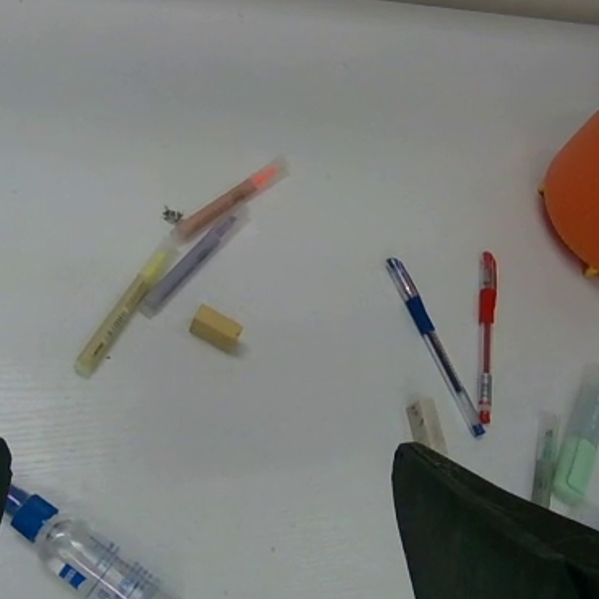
### How far does the TCP still need to travel forward to reach the level of the orange-tipped marker at column 262, row 179?
[a] 214 millimetres [b] 355 millimetres
[b]

### In the direction the gripper is pointing, how far off is the green highlighter at column 593, row 401?
[a] 118 millimetres [b] 213 millimetres
[b]

### How far must I translate sideways so my jaws align with the red pen at column 489, row 268?
[a] 220 millimetres to the left [b] 220 millimetres to the right
[b]

### Robot self-check: advance 300 millimetres in gripper direction; still short of the yellow highlighter at column 117, row 320?
[a] No [b] Yes
[a]

### Tell me the sideways offset of the blue pen at column 398, row 271 relative to the end effector.
[a] 140 millimetres to the right [b] 140 millimetres to the left
[a]

### What's the along-axis gap between the gripper tips and the blue pen at column 398, row 271?
[a] 858 millimetres [b] 501 millimetres [c] 171 millimetres [d] 293 millimetres
[d]

